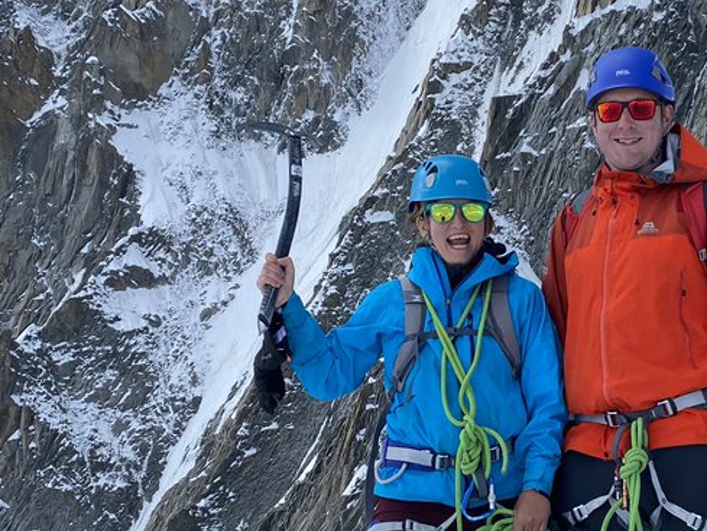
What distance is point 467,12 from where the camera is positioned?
73124mm

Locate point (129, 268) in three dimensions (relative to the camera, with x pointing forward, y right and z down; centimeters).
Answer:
(7751, -1445, 25)

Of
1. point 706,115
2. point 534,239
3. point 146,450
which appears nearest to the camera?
point 706,115

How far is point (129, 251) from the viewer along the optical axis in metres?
78.5

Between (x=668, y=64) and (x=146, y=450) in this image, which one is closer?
(x=668, y=64)

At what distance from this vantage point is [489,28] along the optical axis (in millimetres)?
70579

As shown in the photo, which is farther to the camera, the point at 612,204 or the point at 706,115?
the point at 706,115

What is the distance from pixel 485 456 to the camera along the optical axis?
188 inches

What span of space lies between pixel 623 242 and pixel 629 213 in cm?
15

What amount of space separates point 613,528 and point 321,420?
53.5 m

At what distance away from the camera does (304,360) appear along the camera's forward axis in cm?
518

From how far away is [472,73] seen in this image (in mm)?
69049

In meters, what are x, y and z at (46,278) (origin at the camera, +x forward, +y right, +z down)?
(78.80, -19.91, 0.94)

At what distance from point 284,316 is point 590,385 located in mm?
1443

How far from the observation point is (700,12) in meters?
47.9

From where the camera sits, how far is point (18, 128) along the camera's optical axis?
8480cm

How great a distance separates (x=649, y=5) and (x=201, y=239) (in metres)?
40.6

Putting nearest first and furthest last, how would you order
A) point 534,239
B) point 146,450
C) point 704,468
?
point 704,468
point 534,239
point 146,450

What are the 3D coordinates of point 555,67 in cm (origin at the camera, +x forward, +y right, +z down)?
(5532, 1017, -998)

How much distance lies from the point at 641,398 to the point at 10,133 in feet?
277

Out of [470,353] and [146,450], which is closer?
[470,353]

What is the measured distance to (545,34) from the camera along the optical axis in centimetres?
6316

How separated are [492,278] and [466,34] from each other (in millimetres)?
67693
